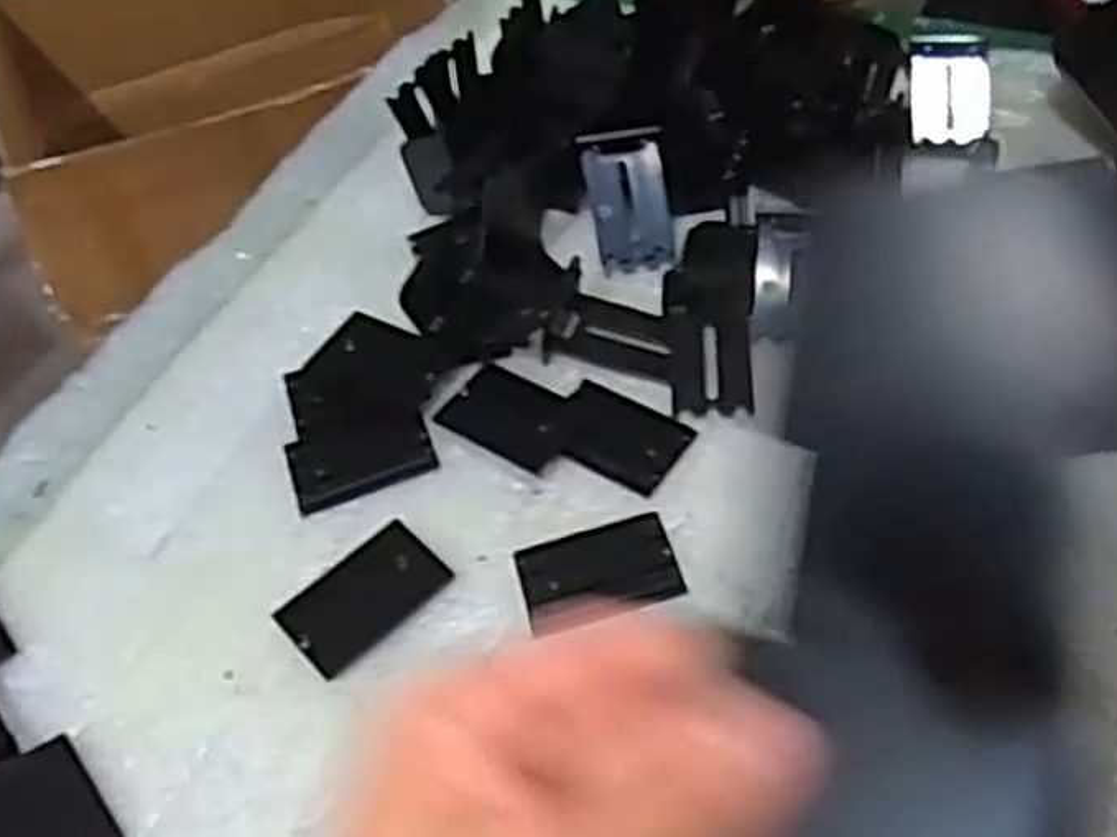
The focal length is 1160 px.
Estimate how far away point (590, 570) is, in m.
0.406
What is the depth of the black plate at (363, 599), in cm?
40.8
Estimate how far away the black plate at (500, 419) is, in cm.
45.9
